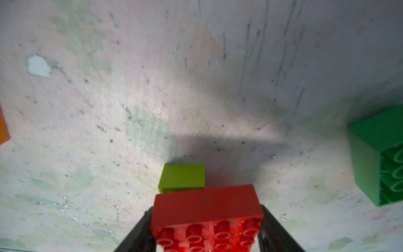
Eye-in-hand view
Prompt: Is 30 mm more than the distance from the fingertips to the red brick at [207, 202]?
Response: Yes.

